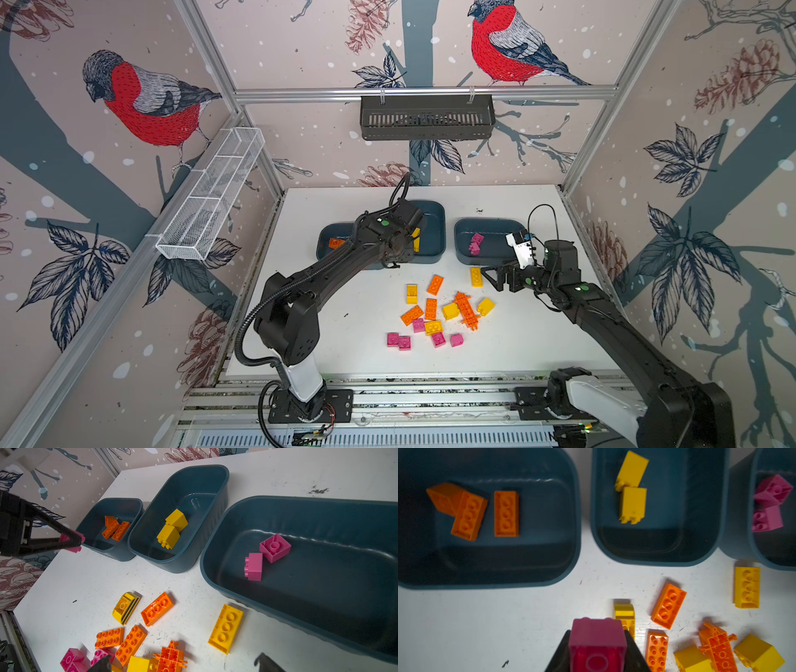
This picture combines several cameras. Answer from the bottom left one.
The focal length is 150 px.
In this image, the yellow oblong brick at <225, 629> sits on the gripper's right.
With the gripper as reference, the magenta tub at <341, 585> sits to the right.
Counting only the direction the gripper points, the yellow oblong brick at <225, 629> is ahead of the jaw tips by 10.8 cm.
